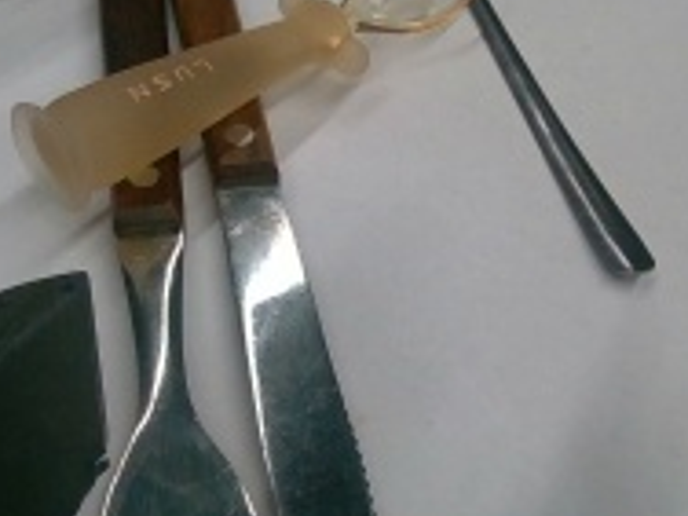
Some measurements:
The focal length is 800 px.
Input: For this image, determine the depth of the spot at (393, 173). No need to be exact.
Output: Around 0.18 m
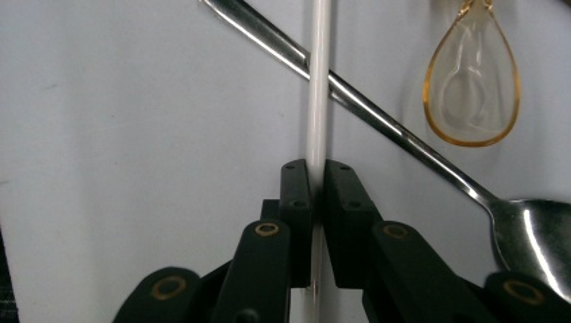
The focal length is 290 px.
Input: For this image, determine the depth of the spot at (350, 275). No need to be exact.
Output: Around 0.07 m
